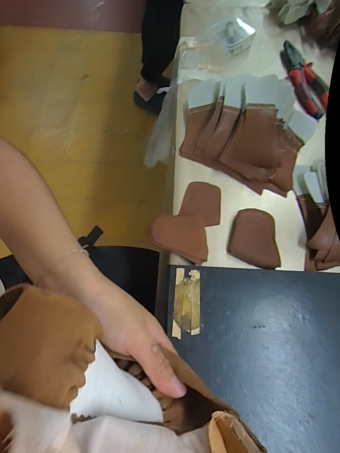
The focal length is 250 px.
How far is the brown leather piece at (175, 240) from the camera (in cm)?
35.3
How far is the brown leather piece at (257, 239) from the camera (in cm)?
36.1
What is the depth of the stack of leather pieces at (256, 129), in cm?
39.9
